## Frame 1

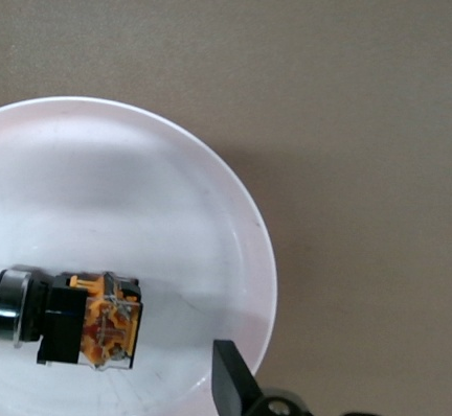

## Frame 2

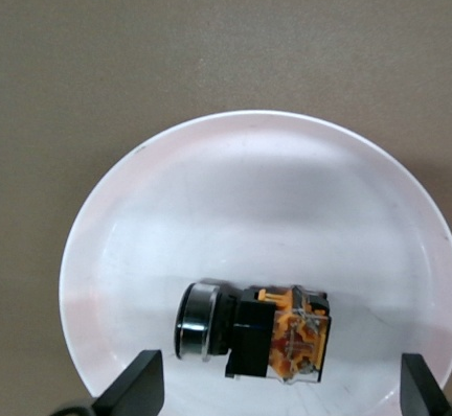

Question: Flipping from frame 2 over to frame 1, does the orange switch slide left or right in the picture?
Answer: left

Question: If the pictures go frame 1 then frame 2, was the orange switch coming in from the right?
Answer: no

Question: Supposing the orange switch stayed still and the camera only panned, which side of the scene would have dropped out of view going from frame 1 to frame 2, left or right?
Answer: right

